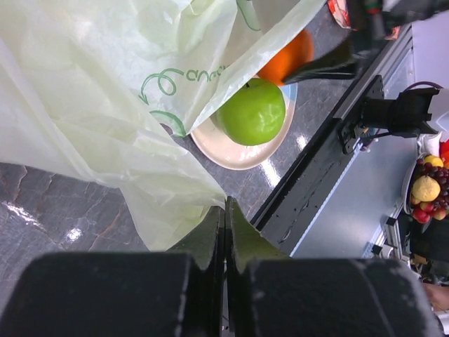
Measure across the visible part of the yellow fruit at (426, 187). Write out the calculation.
Physical size ≈ 7.3 cm
Endpoints: (421, 199), (431, 178)
Apparent size = √((431 - 421)² + (199 - 178)²) = 23 px
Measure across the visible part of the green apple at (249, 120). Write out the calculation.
Physical size ≈ 7.8 cm
Endpoints: (230, 138), (281, 91)
Apparent size = √((281 - 230)² + (138 - 91)²) = 69 px
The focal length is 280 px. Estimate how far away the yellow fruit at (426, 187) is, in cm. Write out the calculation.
Distance = focal length × physical size / apparent size = 280 × 7.3 / 23 = 88.9 cm
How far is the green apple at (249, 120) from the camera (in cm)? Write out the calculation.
Distance = focal length × physical size / apparent size = 280 × 7.8 / 69 = 31.7 cm
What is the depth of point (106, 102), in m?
0.162
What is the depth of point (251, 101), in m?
0.292
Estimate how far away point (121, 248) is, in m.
0.308
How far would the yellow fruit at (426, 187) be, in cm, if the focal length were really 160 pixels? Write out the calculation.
Distance = focal length × physical size / apparent size = 160 × 7.3 / 23 = 50.8 cm
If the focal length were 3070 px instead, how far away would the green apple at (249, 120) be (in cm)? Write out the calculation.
Distance = focal length × physical size / apparent size = 3070 × 7.8 / 69 = 347.0 cm
